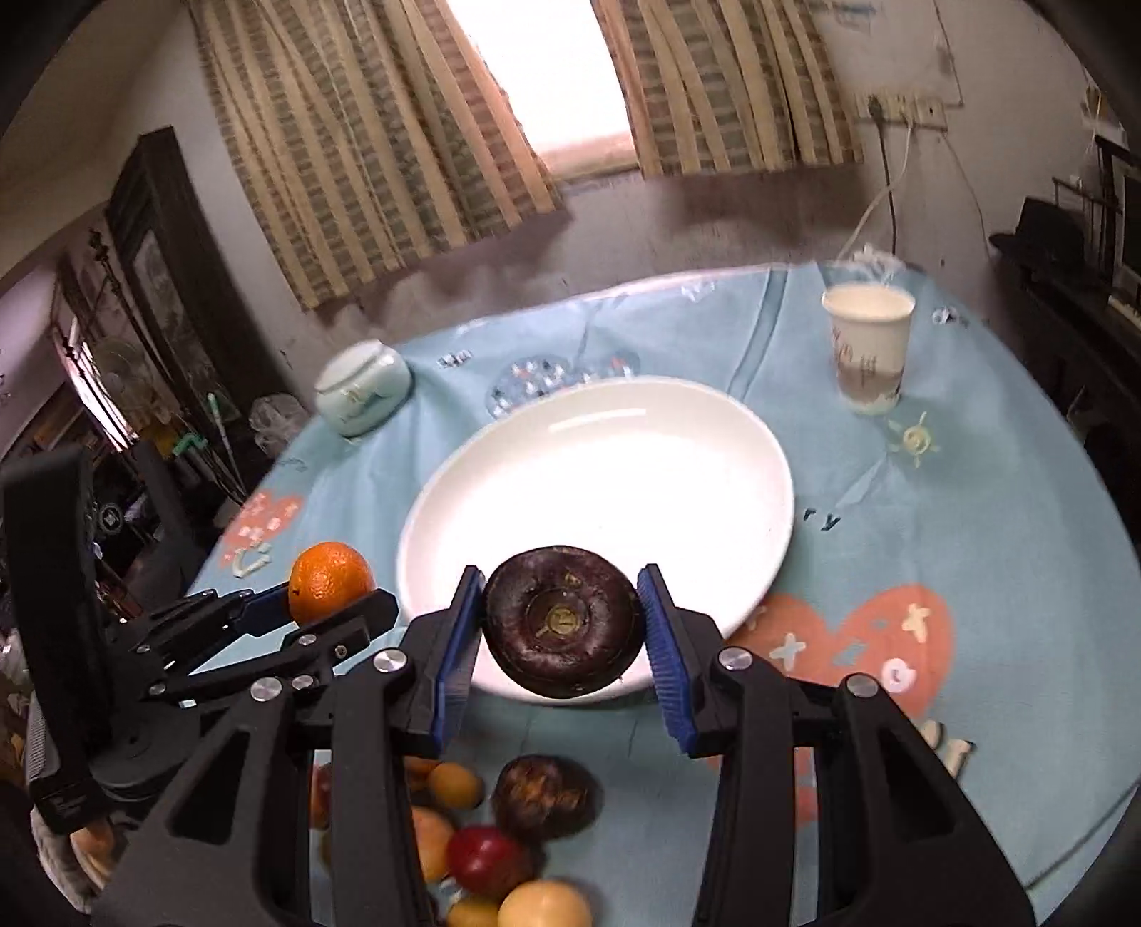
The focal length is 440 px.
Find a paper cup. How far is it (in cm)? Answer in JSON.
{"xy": [869, 314], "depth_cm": 22.8}
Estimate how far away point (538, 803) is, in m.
0.150
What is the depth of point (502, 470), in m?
0.352
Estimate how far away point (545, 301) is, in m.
1.095
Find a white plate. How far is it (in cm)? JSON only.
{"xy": [640, 471], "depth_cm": 31.0}
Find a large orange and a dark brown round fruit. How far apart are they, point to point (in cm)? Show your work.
Large orange: pixel (330, 574), depth ≈ 15.0 cm
Dark brown round fruit: pixel (564, 629), depth ≈ 10.4 cm
Gap in the image plane ≈ 9.1 cm
Depth gap = 15.0 - 10.4 = 4.6 cm
Total distance = sqrt(gap in the image plane^2 + depth gap^2) = sqrt(9.1^2 + 4.6^2) = 10.2 cm
